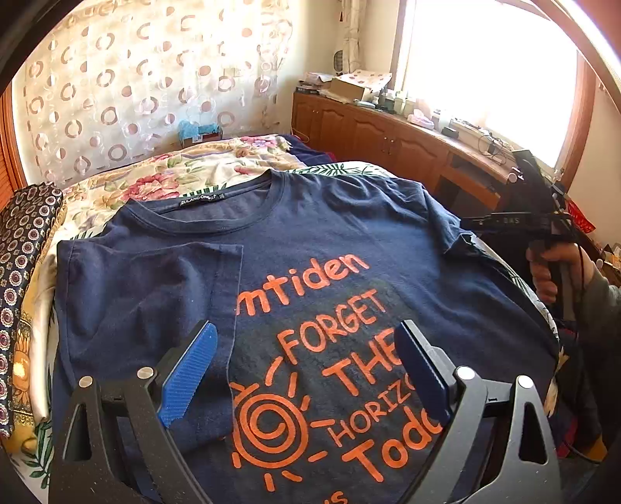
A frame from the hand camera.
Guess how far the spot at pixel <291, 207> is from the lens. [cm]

28.1 cm.

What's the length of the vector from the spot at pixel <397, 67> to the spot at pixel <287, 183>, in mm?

1841 mm.

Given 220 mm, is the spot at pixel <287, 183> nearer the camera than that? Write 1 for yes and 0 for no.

0

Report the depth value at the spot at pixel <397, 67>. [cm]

128.3 cm.

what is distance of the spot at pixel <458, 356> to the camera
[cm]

16.1 cm.

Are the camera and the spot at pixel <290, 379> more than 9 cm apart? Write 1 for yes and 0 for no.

1

